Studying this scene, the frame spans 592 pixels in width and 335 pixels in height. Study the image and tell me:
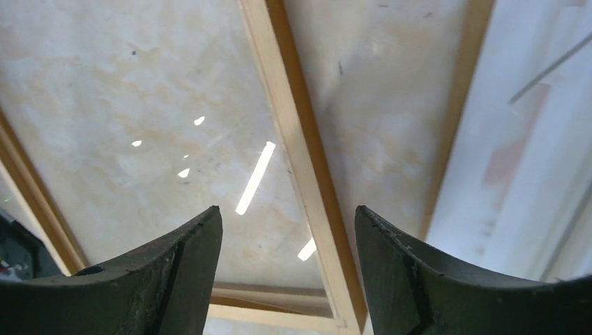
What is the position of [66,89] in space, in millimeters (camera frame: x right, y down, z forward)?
(-185, -64, 240)

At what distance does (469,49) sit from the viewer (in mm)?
126

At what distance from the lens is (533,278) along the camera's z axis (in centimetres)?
14.9

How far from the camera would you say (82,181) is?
283mm

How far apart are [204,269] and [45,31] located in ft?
0.77

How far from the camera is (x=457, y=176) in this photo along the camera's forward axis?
14.4cm

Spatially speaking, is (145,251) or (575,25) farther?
(575,25)

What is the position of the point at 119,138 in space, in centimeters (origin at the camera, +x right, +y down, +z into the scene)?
(-14.1, -2.5, 23.8)

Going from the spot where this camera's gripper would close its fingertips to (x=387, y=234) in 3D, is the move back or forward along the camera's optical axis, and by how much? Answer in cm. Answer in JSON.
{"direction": "back", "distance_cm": 4.6}

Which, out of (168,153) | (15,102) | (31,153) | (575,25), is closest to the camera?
(575,25)

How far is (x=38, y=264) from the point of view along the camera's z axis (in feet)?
1.28

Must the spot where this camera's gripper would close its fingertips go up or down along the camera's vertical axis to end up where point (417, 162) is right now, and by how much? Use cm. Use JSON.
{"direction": "up", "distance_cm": 2.4}

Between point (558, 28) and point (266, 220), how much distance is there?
0.18 metres

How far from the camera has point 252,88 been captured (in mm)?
174

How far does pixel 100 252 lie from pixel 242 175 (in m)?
0.23

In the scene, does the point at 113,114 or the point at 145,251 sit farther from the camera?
the point at 113,114

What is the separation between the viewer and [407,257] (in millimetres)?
84

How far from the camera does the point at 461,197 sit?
0.15 metres

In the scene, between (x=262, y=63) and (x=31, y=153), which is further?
(x=31, y=153)

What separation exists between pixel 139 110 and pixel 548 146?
0.24 metres

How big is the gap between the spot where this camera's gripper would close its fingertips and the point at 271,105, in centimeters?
5.6

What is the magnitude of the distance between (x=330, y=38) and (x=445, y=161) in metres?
0.08

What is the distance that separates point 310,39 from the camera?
151mm

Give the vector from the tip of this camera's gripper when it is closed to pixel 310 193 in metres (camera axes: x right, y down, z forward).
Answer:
(0.012, -0.007, 0.015)

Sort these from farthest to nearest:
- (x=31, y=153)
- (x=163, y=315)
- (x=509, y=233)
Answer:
1. (x=31, y=153)
2. (x=509, y=233)
3. (x=163, y=315)

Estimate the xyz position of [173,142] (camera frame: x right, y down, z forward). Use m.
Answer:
(-0.088, -0.020, 0.216)

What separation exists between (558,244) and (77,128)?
336mm
